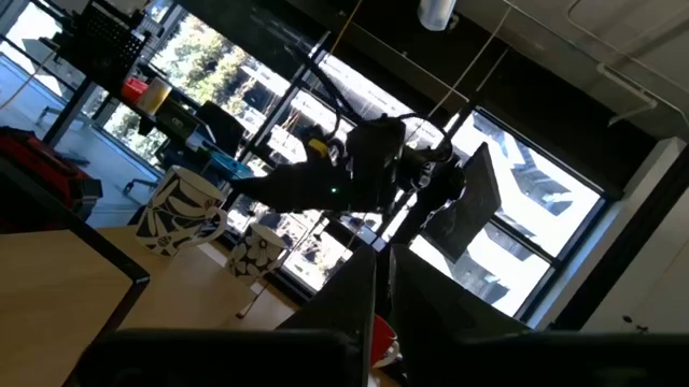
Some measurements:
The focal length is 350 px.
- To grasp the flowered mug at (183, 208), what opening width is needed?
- around 110mm
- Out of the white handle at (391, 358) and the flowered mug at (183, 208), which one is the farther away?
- the white handle
